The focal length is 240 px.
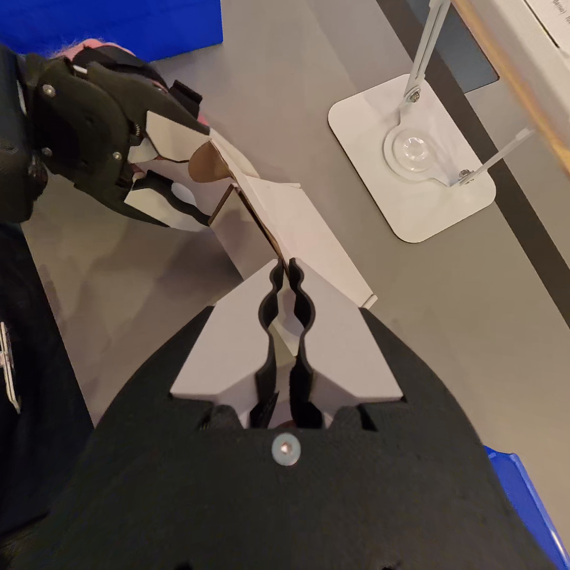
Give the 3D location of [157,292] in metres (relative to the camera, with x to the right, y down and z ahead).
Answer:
(-0.151, 0.009, 0.283)

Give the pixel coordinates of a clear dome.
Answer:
[413,154]

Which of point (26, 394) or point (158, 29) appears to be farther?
point (158, 29)

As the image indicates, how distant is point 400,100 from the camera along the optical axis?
344 mm

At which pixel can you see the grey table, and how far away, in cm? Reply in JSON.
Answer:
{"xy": [431, 338], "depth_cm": 29.9}

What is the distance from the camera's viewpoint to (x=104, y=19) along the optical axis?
0.27 meters

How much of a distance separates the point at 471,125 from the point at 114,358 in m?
0.57

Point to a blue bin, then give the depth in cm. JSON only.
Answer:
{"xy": [123, 24], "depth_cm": 27.6}

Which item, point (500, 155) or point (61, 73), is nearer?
point (61, 73)

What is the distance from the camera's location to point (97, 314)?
0.899ft

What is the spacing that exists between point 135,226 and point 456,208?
41.9 centimetres

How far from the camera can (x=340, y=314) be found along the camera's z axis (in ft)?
0.30

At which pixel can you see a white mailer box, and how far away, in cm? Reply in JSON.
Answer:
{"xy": [308, 234], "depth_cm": 19.5}

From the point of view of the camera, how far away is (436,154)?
1.075ft

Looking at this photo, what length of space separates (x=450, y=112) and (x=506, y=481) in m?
0.45

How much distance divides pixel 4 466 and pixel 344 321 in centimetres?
37.2

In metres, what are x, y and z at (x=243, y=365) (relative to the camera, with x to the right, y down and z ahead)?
(-0.012, 0.024, 0.072)

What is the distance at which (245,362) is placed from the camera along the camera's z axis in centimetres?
7.3

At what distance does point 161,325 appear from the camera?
0.28 meters

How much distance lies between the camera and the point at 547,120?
0.549ft
